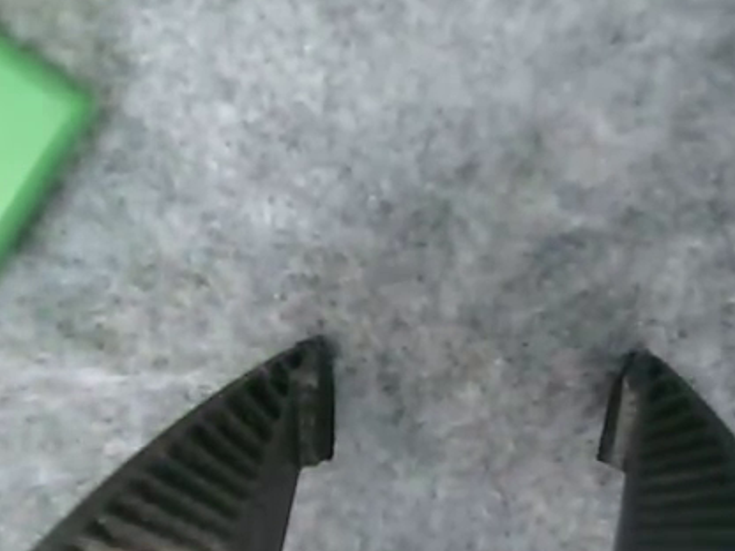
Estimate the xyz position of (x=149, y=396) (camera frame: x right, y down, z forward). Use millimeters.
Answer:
(-32, 18, 120)

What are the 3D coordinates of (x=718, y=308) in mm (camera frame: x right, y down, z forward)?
(52, 5, 117)

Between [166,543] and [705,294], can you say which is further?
[705,294]

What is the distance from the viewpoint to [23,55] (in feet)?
0.325

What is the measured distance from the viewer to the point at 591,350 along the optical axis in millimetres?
119

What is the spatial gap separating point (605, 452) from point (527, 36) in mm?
58

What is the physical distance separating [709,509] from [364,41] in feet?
0.233

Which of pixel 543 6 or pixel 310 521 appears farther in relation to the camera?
pixel 310 521

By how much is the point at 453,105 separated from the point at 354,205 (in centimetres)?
2.0

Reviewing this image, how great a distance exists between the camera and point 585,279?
11.5 centimetres

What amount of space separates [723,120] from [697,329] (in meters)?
0.031

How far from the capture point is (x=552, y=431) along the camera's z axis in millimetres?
123

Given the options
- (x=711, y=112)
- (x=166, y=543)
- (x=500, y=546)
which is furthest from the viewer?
(x=500, y=546)

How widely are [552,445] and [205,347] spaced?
0.180 ft

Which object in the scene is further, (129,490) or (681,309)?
(681,309)

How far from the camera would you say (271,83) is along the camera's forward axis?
107 mm

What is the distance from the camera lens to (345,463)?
12.4cm

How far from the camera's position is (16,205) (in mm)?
102

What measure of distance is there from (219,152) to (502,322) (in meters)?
0.047

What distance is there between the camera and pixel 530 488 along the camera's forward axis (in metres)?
0.126

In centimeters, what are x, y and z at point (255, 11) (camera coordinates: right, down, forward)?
(-1.5, -3.5, 10.4)

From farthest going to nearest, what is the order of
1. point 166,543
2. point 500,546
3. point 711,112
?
point 500,546, point 711,112, point 166,543

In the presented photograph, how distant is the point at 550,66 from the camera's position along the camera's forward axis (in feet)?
0.347
